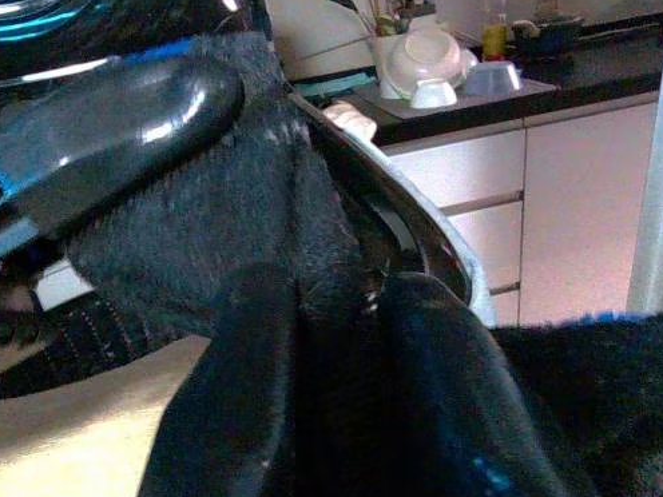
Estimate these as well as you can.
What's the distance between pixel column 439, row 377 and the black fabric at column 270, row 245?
about 4.6 cm

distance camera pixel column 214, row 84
about 10.6 cm

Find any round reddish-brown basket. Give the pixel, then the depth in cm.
No round reddish-brown basket in view, so I can't say.

